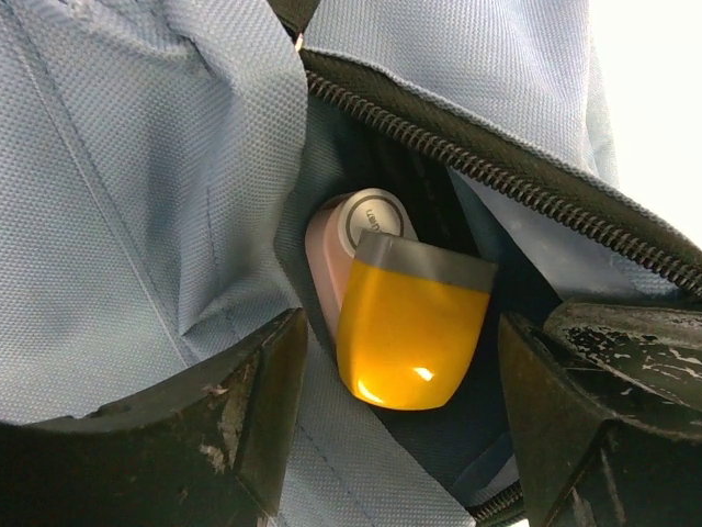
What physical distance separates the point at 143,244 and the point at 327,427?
0.258 feet

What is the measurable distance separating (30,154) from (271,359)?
78 millimetres

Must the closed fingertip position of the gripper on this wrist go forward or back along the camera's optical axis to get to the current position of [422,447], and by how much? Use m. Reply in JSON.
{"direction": "forward", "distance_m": 0.031}

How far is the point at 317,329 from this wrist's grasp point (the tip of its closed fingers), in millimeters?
35

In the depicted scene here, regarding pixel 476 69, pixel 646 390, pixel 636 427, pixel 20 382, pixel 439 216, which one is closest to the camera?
pixel 636 427

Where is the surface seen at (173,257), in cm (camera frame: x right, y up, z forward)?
(-5.3, 0.2, 14.9)

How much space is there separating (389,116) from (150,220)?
3.27 inches

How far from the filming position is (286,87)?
0.098 meters

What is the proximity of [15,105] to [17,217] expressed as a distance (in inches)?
1.14

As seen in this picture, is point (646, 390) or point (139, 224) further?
point (139, 224)

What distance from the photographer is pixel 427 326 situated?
0.427ft

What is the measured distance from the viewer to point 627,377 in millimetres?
91

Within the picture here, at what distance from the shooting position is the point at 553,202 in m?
0.084

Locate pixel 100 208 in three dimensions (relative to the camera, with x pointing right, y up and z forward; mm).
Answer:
(-68, 15, 136)

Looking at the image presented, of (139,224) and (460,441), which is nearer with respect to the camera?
(139,224)

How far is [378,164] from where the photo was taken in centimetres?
17.4

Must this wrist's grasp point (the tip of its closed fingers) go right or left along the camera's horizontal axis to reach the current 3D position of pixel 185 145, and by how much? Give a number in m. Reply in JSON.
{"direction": "left", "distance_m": 0.056}

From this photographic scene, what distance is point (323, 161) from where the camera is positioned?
0.169 m

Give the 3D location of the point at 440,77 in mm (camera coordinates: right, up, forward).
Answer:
(23, 47, 117)

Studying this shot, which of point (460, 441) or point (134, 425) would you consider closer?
point (134, 425)

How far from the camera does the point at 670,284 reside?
0.086 m

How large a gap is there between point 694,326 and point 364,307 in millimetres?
77

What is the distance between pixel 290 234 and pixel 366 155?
0.040 metres

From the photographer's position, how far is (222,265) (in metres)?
0.145

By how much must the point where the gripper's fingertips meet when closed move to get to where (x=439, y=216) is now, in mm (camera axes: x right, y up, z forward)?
(18, 37, 27)

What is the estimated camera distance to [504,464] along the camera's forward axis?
0.167 meters

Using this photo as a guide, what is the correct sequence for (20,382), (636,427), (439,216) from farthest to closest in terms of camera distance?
(439,216) > (20,382) > (636,427)
